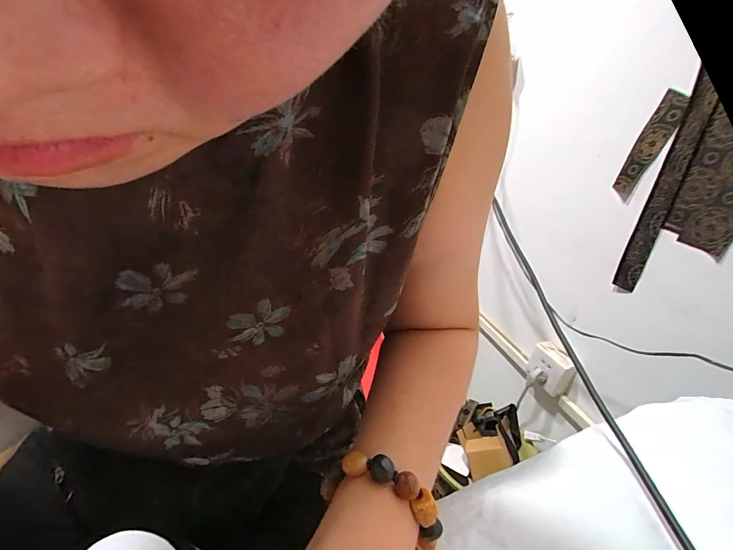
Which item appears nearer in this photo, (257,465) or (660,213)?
(257,465)

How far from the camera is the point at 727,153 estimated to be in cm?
53.7

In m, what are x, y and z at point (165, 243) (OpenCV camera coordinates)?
(-0.096, -0.015, 0.164)

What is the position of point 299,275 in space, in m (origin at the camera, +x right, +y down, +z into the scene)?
(-0.037, 0.000, 0.190)

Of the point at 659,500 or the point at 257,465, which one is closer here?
the point at 659,500

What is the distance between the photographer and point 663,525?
0.798 feet

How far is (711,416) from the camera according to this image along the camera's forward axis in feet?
1.297

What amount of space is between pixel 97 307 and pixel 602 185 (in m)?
0.861

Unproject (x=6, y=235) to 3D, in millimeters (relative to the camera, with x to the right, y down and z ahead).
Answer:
(-169, -18, 162)

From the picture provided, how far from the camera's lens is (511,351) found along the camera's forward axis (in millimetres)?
933

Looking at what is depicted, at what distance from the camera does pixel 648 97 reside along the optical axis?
2.038 feet

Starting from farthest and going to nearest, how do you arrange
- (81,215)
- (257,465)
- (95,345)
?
(257,465)
(95,345)
(81,215)

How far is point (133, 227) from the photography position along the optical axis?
155 mm

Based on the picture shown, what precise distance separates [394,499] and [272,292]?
12.9 cm

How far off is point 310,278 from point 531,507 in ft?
0.789

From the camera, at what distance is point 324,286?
19.0cm

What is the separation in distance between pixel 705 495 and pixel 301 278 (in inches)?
26.55

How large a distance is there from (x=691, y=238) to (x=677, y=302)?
12.1 centimetres

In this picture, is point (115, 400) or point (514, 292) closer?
point (115, 400)

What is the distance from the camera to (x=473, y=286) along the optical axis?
31.3cm

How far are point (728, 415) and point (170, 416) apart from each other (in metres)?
0.528

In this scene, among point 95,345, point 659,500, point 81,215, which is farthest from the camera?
point 659,500

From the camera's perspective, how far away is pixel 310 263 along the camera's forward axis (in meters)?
0.188
